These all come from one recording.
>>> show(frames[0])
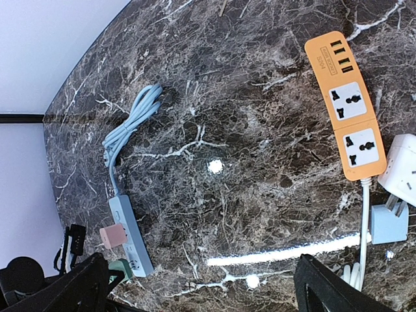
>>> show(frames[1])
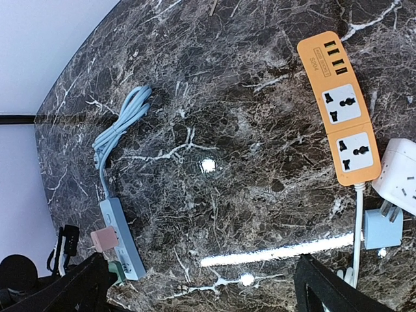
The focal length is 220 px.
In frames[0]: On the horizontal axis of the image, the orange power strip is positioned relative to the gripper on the right.
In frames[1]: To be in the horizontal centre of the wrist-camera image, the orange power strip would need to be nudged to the left.
